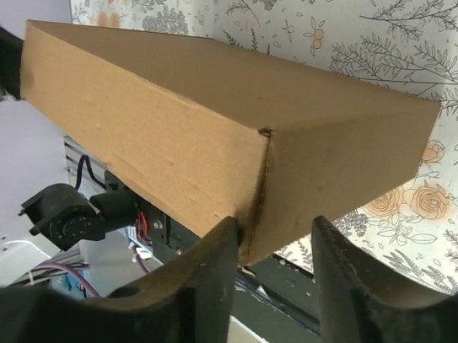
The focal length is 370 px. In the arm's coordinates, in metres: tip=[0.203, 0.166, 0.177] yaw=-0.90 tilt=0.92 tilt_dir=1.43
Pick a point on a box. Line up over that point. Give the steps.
Box: pixel (237, 133)
Where the gripper would land: (279, 218)
Gap right in the picture ≈ -0.010 m
Gap up in the picture ≈ 0.036 m
Picture right, in the arm's axes = (cos(yaw), sin(yaw)) = (cos(-0.90), sin(-0.90)) = (0.622, -0.783)
Picture up, in the arm's axes = (-sin(yaw), cos(yaw)) = (0.783, 0.622)
Move = gap right × picture right + gap up × picture up = -0.010 × (0.622, -0.783) + 0.036 × (0.783, 0.622) = (0.022, 0.030) m
New position = tip + move = (0.203, 0.166) + (0.022, 0.030) = (0.225, 0.196) m
Length of the move = √(0.022² + 0.030²) = 0.037 m
Lined up already (within 0.02 m)? 0.037 ≥ 0.02, so no
